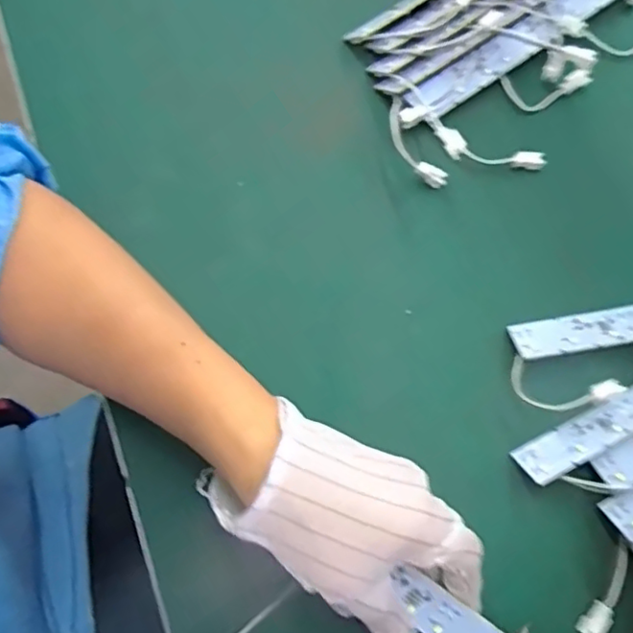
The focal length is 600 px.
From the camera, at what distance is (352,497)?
0.254 meters

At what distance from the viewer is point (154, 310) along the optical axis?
0.277 metres

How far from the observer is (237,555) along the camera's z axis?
301 mm

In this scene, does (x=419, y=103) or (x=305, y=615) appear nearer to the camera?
(x=305, y=615)

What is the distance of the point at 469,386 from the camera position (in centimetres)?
34.7

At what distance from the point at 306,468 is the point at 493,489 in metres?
0.133

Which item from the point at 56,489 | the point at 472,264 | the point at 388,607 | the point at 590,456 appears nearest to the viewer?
the point at 388,607

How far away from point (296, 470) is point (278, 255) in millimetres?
152

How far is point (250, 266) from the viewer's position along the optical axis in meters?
0.364

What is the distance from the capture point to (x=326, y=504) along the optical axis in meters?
0.250

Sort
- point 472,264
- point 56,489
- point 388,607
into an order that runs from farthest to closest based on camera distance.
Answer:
point 56,489 → point 472,264 → point 388,607

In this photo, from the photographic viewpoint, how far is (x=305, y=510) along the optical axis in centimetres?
24.7

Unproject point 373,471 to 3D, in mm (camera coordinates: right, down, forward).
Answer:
(25, 69, 266)

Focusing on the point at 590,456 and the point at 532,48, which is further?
the point at 532,48

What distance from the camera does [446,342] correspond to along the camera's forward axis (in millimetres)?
354

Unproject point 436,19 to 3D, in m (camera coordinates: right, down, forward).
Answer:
(0.079, -0.193, 0.401)

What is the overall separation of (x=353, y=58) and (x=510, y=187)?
0.134m

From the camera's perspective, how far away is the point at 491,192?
0.388 metres

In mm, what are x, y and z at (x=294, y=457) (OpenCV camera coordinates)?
(-9, 59, 252)

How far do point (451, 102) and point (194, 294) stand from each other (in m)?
0.203

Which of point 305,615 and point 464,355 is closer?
point 305,615

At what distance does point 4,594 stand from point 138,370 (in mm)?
166

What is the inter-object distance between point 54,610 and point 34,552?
4.1 centimetres
